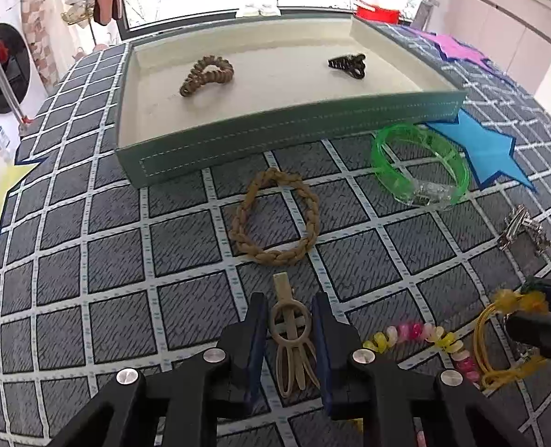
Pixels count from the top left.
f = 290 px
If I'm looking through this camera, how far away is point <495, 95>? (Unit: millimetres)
Around 280 mm.
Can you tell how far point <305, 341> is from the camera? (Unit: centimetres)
Maybe 11.7 cm.
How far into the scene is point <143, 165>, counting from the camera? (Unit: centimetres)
About 15.5 cm.
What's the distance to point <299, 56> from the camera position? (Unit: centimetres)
27.5 cm from the camera.
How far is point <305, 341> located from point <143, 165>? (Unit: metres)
0.131 m
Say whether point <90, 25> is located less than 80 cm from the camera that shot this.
no
